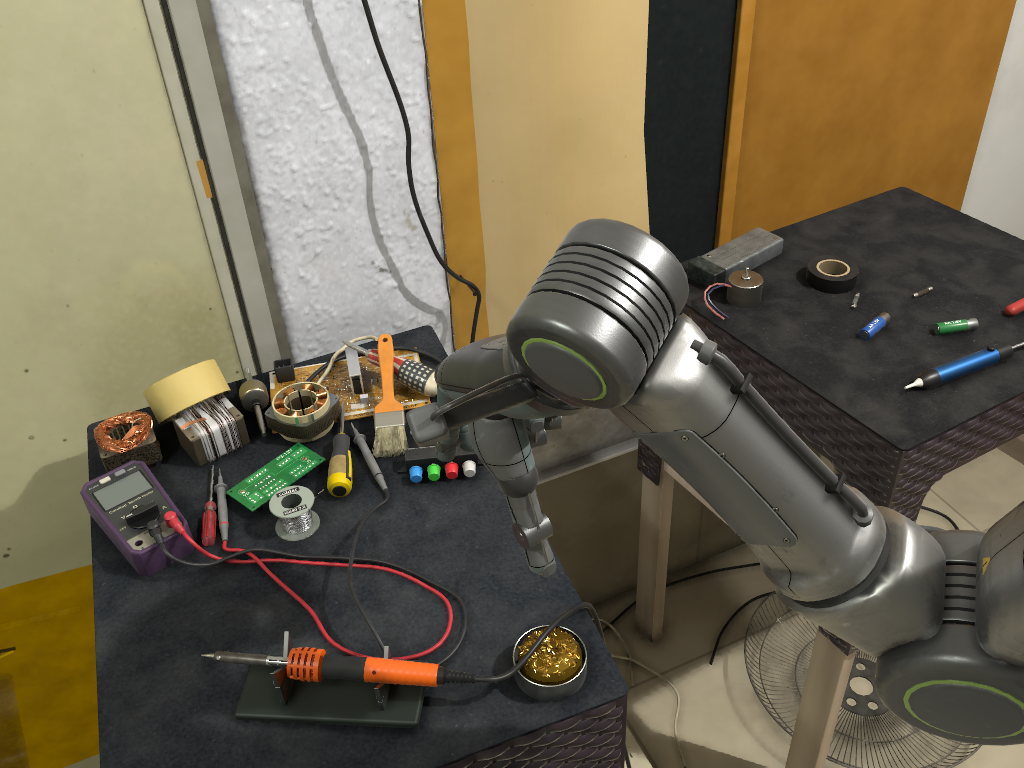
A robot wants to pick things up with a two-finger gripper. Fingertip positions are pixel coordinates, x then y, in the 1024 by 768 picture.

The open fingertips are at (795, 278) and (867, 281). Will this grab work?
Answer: Yes

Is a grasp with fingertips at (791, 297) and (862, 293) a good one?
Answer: No

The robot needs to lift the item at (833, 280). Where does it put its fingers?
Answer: [[798, 273], [864, 282]]

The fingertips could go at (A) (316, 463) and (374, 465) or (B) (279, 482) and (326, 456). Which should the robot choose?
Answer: A

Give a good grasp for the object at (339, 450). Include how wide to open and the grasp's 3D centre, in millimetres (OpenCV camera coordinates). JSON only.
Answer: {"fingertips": [[321, 471], [364, 467]], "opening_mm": 44, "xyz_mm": [-173, 88, 1004]}

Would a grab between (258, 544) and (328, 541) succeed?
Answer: No

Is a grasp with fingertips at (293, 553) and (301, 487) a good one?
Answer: Yes

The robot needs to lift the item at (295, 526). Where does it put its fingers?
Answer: [[263, 528], [328, 510]]

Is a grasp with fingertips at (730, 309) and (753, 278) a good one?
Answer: Yes

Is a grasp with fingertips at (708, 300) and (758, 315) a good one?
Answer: No

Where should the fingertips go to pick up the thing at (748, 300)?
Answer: [[718, 292], [768, 296]]

